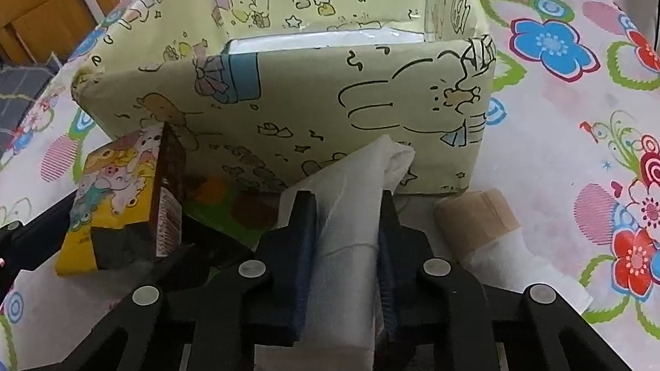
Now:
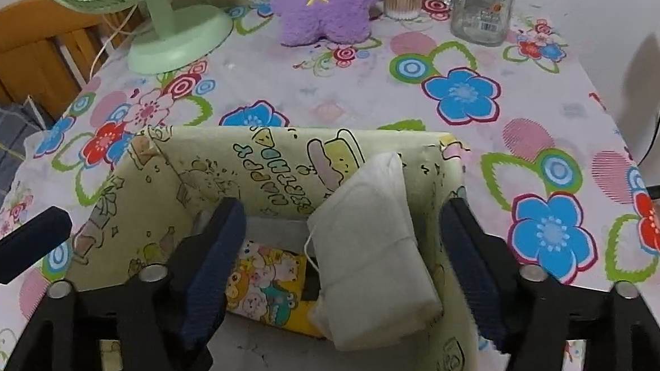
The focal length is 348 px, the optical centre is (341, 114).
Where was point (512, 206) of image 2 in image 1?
[511, 25]
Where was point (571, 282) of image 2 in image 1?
[578, 78]
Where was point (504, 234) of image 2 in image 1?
[505, 40]
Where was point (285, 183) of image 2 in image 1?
out of view
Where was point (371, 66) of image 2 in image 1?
out of view
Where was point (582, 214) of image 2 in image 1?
[578, 35]
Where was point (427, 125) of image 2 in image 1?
out of view
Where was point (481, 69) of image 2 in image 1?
out of view
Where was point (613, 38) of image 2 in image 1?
out of view
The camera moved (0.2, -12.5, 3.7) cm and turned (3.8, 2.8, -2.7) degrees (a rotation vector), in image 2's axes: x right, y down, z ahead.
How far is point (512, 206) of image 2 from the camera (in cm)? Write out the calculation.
Match in image 1: (511, 25)
Lens distortion: too large to triangulate
Depth by eye ≈ 24.1 cm
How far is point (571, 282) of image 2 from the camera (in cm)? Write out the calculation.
Match in image 1: (578, 78)
Lens distortion: too large to triangulate
Depth by eye ≈ 18.7 cm
